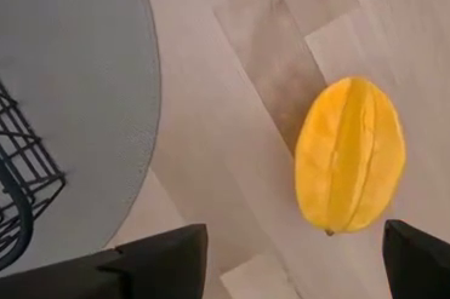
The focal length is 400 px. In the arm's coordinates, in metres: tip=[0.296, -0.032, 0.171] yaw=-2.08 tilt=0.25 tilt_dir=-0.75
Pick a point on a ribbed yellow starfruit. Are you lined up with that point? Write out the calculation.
Ribbed yellow starfruit: at (351, 155)
Spot straight below the gripper: (250, 172)
Offset right in the picture ≈ 0.057 m
Offset up in the picture ≈ 0.016 m
Picture right, in the arm's axes = (cos(yaw), sin(yaw)) = (cos(-2.08), sin(-2.08)) = (-0.487, -0.873)
Picture up, in the arm's axes = (-sin(yaw), cos(yaw)) = (0.873, -0.487)
Move = offset right × picture right + offset up × picture up = 0.057 × (-0.487, -0.873) + 0.016 × (0.873, -0.487) = (-0.014, -0.058) m
Goal = tip + move = (0.296, -0.032) + (-0.014, -0.058) = (0.282, -0.090) m
Distance to move = √((-0.014)² + (-0.058)²) = 0.060 m
Lined up (within 0.02 m)? 0.060 ≥ 0.02, so no
